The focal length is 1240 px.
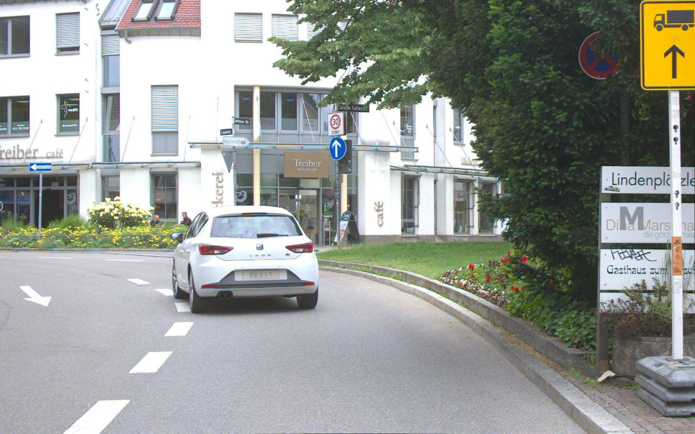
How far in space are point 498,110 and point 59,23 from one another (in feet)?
135

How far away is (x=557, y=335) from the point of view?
36.8ft

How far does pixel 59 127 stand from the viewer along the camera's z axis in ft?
163

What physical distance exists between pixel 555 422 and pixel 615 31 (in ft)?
9.07

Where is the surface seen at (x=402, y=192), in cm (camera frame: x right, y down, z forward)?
(235, -84, 5087)

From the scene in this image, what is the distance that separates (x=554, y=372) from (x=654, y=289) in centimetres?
131

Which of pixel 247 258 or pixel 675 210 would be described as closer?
pixel 675 210

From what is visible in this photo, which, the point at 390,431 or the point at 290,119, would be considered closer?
the point at 390,431

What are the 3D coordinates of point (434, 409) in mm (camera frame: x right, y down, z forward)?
(648, 1428, 9046)

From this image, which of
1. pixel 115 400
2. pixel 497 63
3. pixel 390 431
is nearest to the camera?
pixel 390 431

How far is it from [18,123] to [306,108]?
12.2 m

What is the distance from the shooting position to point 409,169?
51055mm

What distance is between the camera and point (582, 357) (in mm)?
9786

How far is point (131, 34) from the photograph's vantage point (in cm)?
4855

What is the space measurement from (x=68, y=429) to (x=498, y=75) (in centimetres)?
474

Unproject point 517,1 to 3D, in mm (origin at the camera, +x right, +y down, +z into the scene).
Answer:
(1466, -1787, 10539)

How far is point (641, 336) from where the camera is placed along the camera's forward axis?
8998mm

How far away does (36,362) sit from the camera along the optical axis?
1218 cm

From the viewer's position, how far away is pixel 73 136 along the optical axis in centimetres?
4954

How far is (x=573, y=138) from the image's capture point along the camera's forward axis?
1000 cm

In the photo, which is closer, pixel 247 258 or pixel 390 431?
pixel 390 431

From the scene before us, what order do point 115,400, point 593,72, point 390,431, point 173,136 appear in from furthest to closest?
1. point 173,136
2. point 593,72
3. point 115,400
4. point 390,431

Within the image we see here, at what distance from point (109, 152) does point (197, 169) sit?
3784 mm
